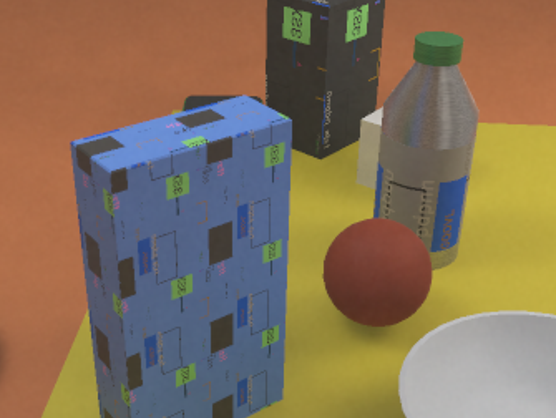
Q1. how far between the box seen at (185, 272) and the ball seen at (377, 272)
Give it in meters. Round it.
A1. 0.15

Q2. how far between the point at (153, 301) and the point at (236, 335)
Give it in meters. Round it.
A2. 0.06

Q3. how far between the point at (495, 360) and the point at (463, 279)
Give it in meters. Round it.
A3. 0.11

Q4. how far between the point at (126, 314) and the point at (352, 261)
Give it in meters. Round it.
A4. 0.17

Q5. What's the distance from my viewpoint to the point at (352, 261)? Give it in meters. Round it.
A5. 0.50

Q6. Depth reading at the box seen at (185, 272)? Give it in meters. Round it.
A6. 0.39

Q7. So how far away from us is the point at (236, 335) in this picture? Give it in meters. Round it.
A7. 0.43

